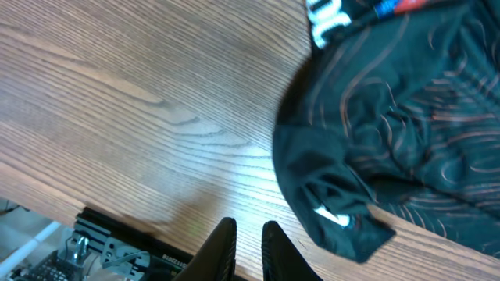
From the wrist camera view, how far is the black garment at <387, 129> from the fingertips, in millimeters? 208 mm
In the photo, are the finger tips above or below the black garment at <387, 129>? below
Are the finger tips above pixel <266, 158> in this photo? no
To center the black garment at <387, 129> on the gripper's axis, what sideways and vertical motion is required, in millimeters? 134 mm right; 26 mm down
